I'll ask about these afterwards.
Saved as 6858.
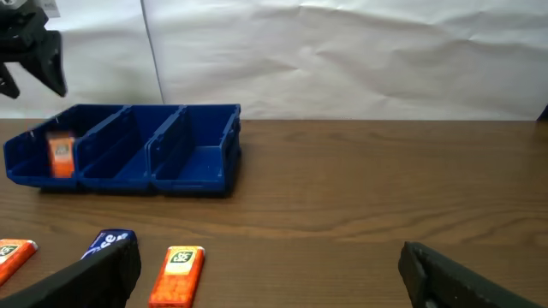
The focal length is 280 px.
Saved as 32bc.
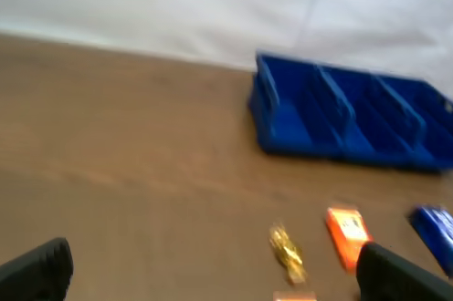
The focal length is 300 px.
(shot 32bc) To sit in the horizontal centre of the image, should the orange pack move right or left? Left.
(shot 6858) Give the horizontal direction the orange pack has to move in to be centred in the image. Right.
